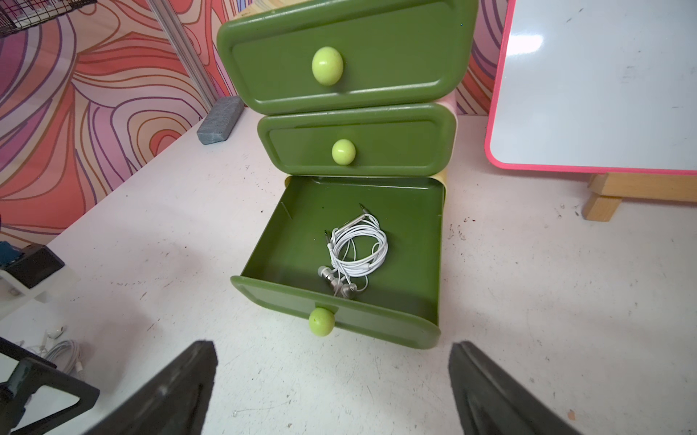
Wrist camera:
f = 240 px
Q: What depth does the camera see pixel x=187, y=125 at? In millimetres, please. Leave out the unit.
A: 712
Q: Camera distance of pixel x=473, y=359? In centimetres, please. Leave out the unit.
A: 8.1
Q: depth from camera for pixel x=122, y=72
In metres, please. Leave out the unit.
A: 0.566
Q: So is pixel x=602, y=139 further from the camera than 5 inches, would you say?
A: Yes.
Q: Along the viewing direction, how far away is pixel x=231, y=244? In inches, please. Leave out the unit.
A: 14.4
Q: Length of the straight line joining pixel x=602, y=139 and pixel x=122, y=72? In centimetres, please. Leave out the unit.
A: 85.8
